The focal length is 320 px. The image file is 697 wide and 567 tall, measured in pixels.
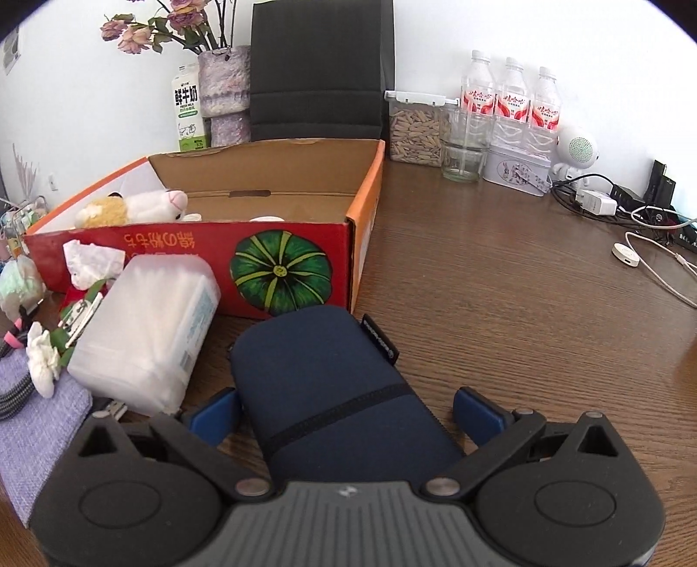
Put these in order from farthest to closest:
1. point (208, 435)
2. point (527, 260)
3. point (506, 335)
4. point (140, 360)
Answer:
point (527, 260) > point (506, 335) > point (140, 360) > point (208, 435)

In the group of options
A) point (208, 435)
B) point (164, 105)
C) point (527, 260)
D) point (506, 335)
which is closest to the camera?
point (208, 435)

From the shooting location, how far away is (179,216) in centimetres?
27.1

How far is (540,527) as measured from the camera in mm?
39

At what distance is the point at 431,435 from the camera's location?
0.114m

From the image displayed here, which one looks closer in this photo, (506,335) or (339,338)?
(339,338)

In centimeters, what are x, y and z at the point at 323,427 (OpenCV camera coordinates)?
(-1.0, 4.1, 11.4)

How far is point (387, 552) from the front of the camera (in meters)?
0.039

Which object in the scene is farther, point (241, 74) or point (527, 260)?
point (241, 74)

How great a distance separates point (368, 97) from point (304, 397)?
49.7cm

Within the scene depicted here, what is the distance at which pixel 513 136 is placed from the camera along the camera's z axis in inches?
17.76

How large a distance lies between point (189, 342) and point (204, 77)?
0.615 meters

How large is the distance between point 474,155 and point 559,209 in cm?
15.4

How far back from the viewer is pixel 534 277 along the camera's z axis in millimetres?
248

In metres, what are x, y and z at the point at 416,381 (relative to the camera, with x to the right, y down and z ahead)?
(0.036, 0.036, 0.168)

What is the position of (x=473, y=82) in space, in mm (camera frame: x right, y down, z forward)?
(211, -396, 417)

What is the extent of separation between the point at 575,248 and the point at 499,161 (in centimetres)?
20.8

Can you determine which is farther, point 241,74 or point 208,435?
point 241,74

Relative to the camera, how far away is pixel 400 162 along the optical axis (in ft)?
1.663

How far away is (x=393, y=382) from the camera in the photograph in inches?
5.27

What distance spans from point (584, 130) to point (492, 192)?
264mm

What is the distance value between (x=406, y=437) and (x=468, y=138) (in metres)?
0.465

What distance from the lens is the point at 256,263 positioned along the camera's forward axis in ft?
0.554
